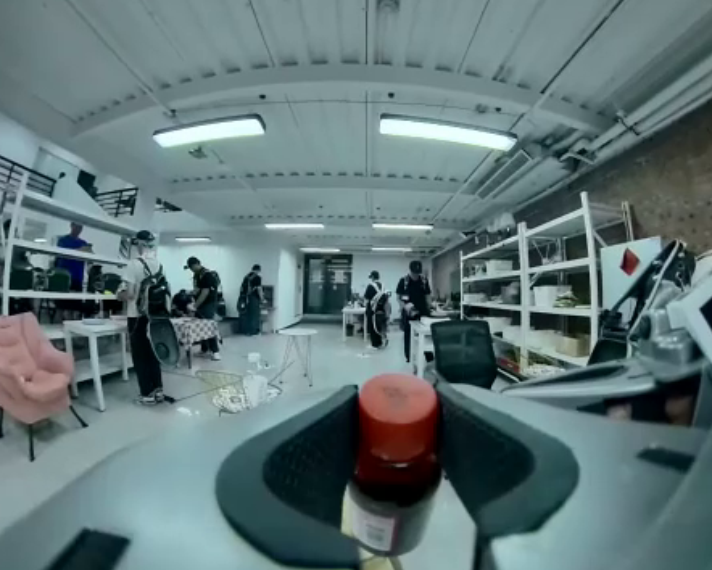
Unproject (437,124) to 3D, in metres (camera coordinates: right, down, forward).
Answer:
(0.634, -1.305, 1.658)

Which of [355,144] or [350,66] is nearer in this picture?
[350,66]

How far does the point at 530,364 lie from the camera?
227.6cm

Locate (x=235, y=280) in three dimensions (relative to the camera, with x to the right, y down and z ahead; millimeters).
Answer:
(-2760, -67, 5416)

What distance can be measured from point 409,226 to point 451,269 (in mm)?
1418

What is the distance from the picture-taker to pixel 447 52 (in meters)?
1.26

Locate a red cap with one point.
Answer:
[397,456]

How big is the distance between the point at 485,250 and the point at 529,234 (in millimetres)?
1056

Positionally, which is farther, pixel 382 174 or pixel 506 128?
pixel 382 174

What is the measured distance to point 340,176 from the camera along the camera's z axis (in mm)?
3478

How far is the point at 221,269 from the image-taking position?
5429 mm

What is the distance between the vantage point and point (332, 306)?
18.407ft

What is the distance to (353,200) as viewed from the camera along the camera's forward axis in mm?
4318

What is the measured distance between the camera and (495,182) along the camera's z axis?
2790mm

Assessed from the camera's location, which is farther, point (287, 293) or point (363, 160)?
point (287, 293)

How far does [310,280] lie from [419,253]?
2.58 m

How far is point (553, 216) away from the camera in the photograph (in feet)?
8.32

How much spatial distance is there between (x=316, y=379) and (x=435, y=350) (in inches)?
82.03
